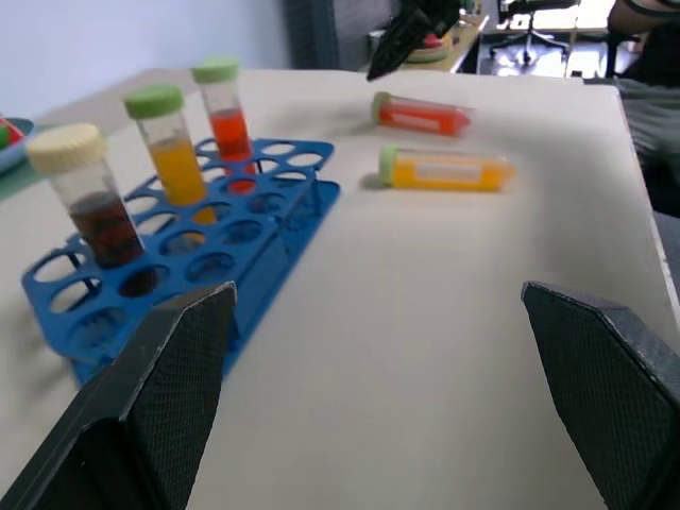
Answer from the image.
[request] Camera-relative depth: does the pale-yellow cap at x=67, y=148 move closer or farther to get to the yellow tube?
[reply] farther
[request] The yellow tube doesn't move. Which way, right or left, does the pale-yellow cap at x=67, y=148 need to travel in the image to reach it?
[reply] right
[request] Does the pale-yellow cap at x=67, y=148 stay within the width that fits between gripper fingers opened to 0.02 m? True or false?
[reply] false
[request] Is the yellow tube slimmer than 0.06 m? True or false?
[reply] true
